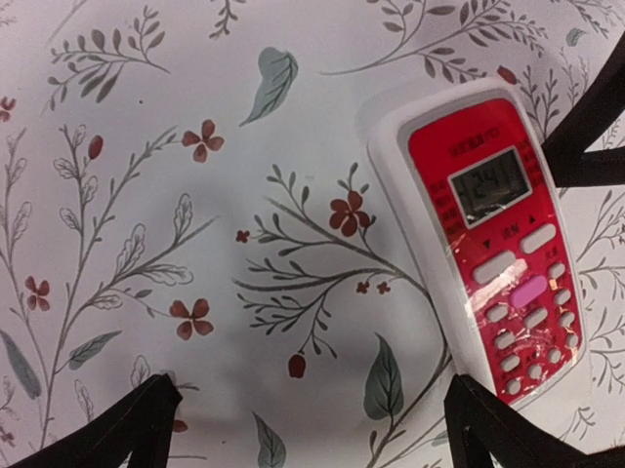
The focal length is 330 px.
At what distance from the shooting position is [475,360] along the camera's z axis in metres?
0.087

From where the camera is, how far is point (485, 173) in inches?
3.33

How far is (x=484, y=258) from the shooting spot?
0.084 meters

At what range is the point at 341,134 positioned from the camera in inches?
3.86

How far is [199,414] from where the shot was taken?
0.096 m

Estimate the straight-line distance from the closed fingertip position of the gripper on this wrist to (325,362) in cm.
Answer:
1.3

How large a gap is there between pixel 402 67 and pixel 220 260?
3.37 inches

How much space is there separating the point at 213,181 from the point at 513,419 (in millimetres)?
105

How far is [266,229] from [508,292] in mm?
75

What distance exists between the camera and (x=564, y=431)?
0.108 meters

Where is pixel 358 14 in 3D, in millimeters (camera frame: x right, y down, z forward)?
(17, -74, 98)

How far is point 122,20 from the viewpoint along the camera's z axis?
9.2 centimetres

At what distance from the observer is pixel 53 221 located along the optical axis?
0.301ft

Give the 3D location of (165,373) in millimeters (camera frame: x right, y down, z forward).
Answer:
(-47, 47, 95)

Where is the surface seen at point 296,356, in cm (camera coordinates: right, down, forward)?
(-0.4, 4.0, 9.8)

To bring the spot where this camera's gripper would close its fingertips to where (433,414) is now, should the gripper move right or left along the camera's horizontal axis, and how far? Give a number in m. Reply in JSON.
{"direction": "right", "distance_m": 0.044}

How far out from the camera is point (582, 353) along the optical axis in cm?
8.8

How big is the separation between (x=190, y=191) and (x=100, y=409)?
0.088m

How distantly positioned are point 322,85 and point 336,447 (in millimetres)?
122

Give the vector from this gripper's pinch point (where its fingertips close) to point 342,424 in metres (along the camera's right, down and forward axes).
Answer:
(0.011, 0.014, 0.007)

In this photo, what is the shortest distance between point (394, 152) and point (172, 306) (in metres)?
0.079
